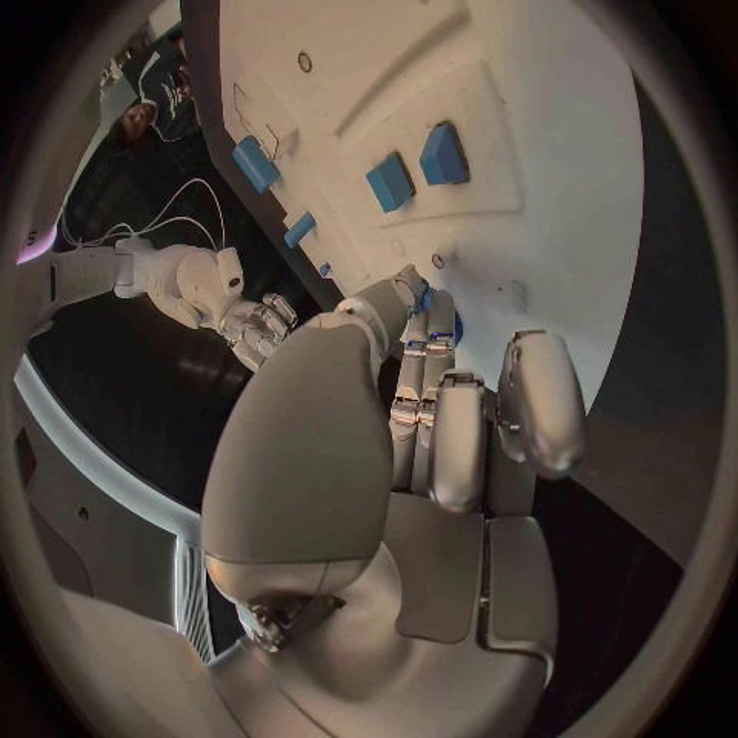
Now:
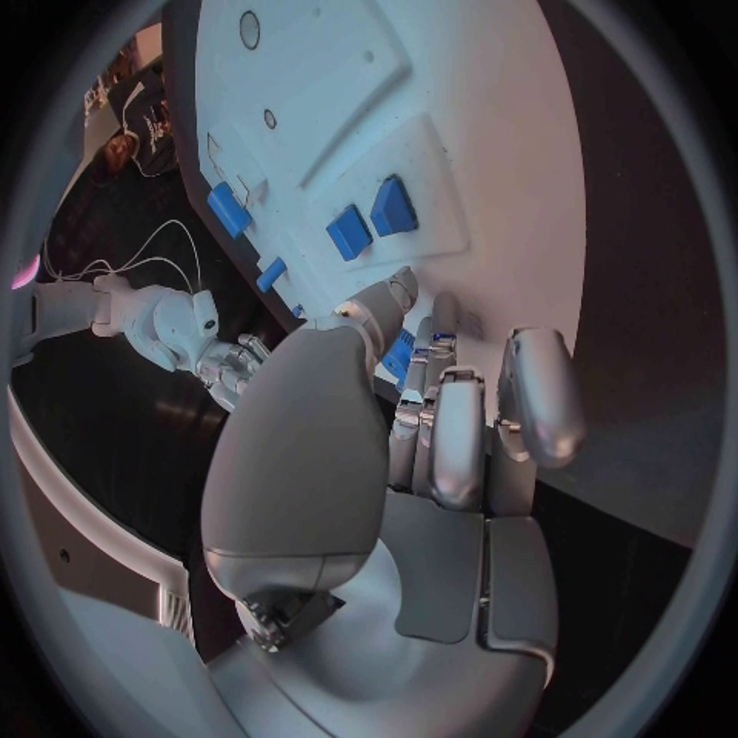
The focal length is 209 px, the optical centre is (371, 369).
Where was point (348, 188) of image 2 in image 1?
[391, 134]
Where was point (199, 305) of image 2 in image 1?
[223, 262]
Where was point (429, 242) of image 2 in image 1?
[479, 198]
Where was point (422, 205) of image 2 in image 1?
[475, 156]
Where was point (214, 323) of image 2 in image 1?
[239, 281]
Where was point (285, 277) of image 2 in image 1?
[313, 234]
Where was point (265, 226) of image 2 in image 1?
[293, 180]
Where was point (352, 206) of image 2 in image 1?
[396, 154]
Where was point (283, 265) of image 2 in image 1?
[312, 220]
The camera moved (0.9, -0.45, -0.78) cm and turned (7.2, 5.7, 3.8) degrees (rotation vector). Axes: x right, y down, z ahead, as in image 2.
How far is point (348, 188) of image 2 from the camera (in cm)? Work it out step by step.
Match in image 1: (391, 134)
Lens distortion: too large to triangulate
Depth by eye ≈ 10.3 cm
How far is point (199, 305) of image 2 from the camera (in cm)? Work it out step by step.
Match in image 1: (223, 262)
Lens distortion: too large to triangulate
Depth by eye ≈ 26.9 cm
